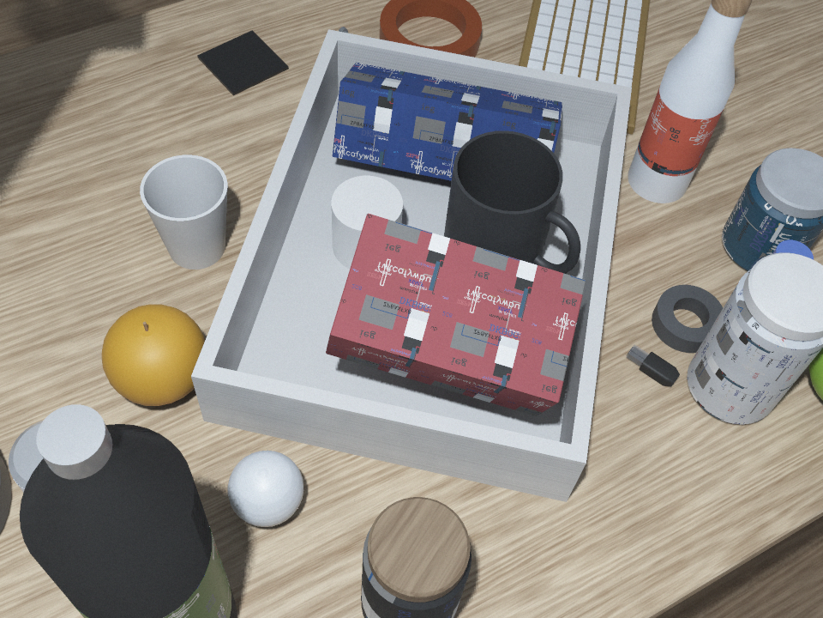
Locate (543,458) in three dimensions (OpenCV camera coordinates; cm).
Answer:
(9.8, 11.0, 69.9)

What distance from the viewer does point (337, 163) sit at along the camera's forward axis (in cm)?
93.0

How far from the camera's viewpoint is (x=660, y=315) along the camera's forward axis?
32.82 inches

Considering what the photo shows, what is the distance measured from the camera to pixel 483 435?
69.8 centimetres

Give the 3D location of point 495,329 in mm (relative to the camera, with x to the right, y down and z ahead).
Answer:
(61, 15, 688)

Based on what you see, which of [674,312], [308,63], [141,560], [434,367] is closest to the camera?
[141,560]

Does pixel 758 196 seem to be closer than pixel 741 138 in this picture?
Yes

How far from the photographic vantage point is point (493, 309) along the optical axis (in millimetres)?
692

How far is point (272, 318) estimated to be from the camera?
0.828 meters

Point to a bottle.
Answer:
(121,522)

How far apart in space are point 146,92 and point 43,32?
116.6 centimetres

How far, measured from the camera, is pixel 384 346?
2.208ft

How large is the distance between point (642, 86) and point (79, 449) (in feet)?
2.551

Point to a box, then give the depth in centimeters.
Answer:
(457, 317), 68.6 centimeters

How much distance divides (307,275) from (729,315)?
36.3 cm

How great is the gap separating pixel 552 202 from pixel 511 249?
55mm

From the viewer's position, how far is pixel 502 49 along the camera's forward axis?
1.038 meters

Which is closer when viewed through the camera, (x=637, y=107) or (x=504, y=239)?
(x=504, y=239)

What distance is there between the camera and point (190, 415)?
0.776 meters
